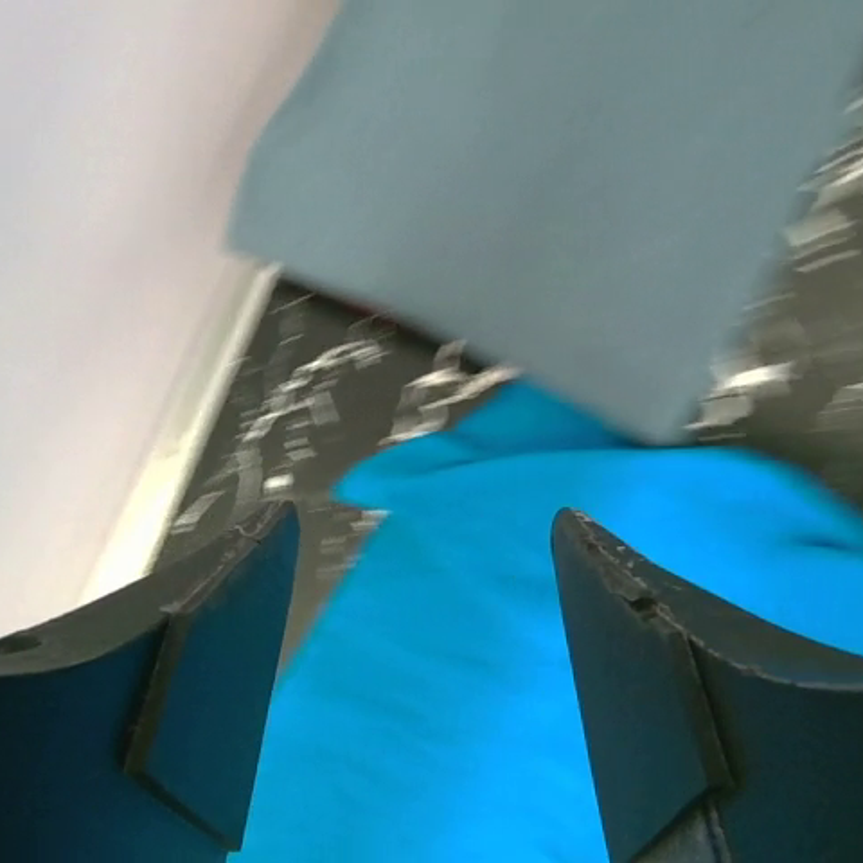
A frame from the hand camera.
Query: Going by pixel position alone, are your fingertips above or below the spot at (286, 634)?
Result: above
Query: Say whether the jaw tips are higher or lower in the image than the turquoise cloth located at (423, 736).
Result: higher
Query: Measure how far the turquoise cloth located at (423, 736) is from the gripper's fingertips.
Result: 8.4 inches
